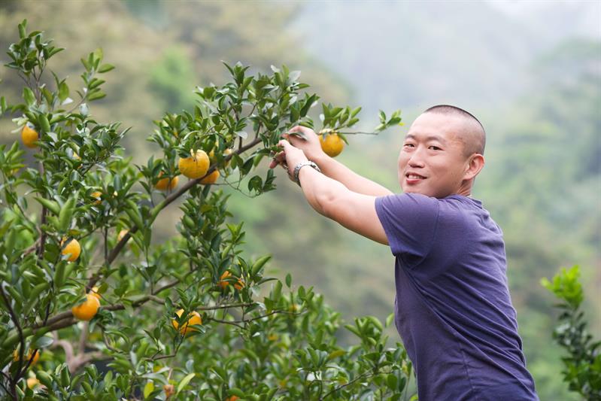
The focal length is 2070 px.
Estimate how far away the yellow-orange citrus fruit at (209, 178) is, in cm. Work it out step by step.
Edge pixels: (200, 184), (218, 171)
Actual size ≈ 5.0 cm
Size in pixels = √((218 − 200)² + (184 − 171)²) = 22 px
Distance from the camera = focal length × actual size / size in pixels = 2070 × 5.0 / 22 = 470.5 cm
